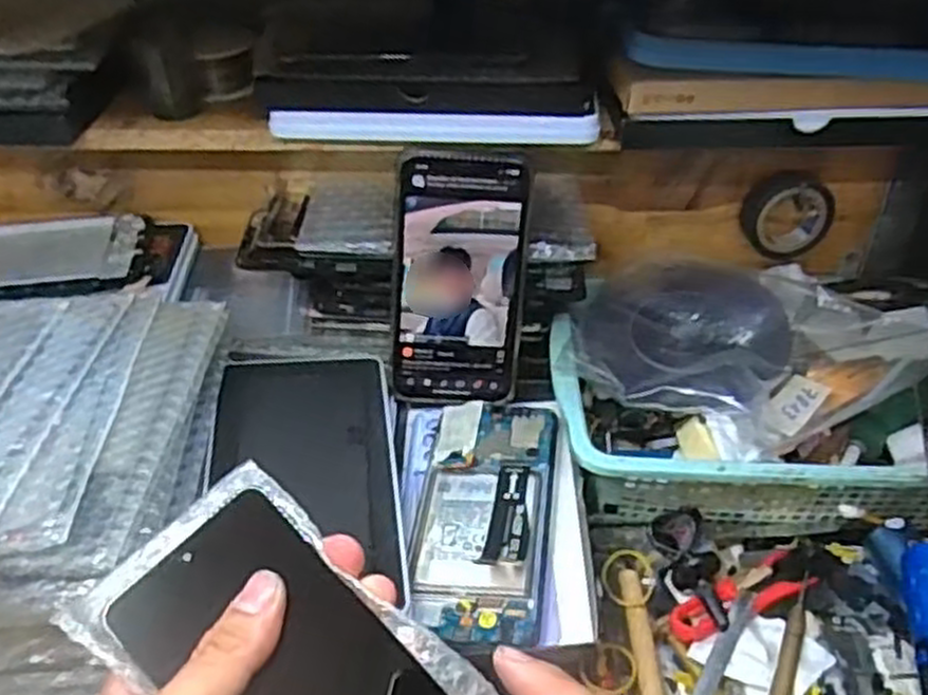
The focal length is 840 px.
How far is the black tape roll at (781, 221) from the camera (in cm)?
55.2
